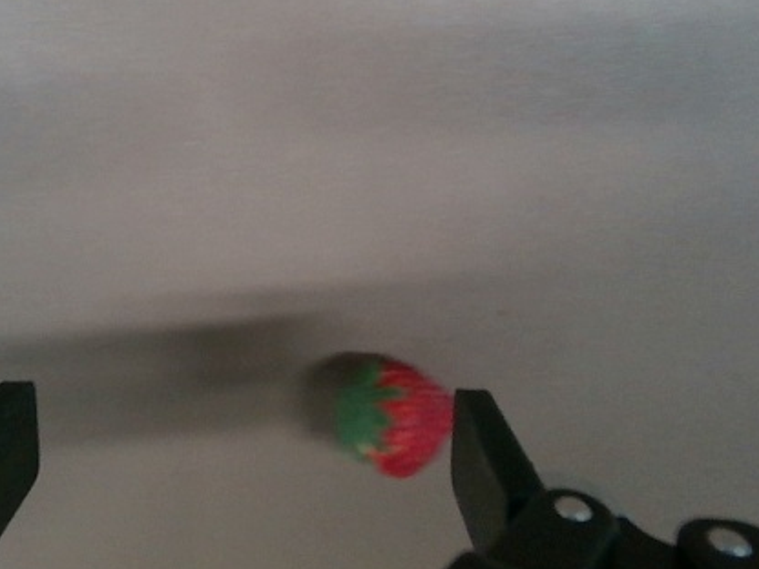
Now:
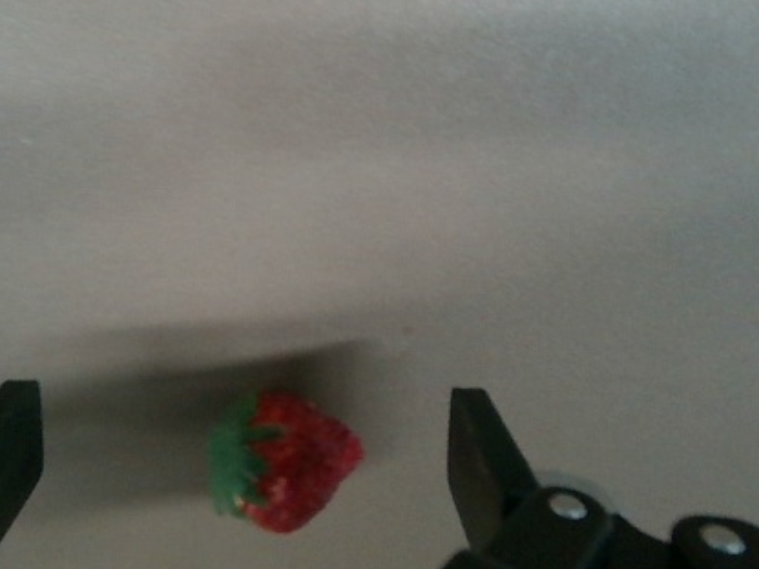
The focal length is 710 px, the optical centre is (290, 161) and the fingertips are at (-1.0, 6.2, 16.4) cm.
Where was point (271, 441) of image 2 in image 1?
[390, 399]
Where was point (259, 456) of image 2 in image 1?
[384, 412]
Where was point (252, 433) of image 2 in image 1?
[377, 392]
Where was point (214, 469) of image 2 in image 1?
[343, 419]
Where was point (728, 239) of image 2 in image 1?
[753, 227]
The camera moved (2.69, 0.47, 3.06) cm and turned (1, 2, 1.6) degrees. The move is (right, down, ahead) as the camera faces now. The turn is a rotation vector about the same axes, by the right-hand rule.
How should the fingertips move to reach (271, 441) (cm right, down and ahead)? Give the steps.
In image 1: (390, 399)
Lens distortion: small
Corrected for the turn = (390, 399) rotated by (-1, -2, -1.6) degrees = (372, 409)
Shift in x = 372 - 271 = 101 px
Pixels from centre = 372 - 290 = 82 px
Depth = (focal length * move right - pixels from centre * move ahead) / shift = (710 * 2.69 - 82 * 3.06) / 101 = (1909.9 - 250.92) / 101 = 1658.98 / 101 = 16.4 cm
Right of the camera = (x - centre x) * depth / focal length = (271 - 290) * 16.4 / 710 = -0.4 cm
Down from the camera = (y - centre y) * depth / focal length = (441 - 161) * 16.4 / 710 = 6.5 cm
Offset = (right, down, depth) - fingertips = (-0.4, 6.5, 16.4) - (-1.0, 6.2, 16.4) = (0.6, 0.3, 0.0) cm
Is that point where the fingertips would close? yes
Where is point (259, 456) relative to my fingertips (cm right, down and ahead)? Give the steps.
In image 1: (384, 412)
Lens distortion: small
Corrected for the turn = (384, 412) rotated by (-1, -2, -1.6) degrees = (367, 423)
Shift in x = 367 - 259 = 108 px
Pixels from centre = 367 - 290 = 77 px
Depth = (focal length * move right - pixels from centre * move ahead) / shift = (710 * 2.69 - 77 * 3.06) / 108 = (1909.9 - 235.62) / 108 = 1674.28 / 108 = 15.5 cm
Right of the camera = (x - centre x) * depth / focal length = (259 - 290) * 15.5 / 710 = -0.7 cm
Down from the camera = (y - centre y) * depth / focal length = (456 - 161) * 15.5 / 710 = 6.4 cm
Offset = (right, down, depth) - fingertips = (-0.7, 6.4, 15.5) - (-1.0, 6.2, 16.4) = (0.3, 0.2, -0.9) cm
Is that point where the fingertips would close? yes
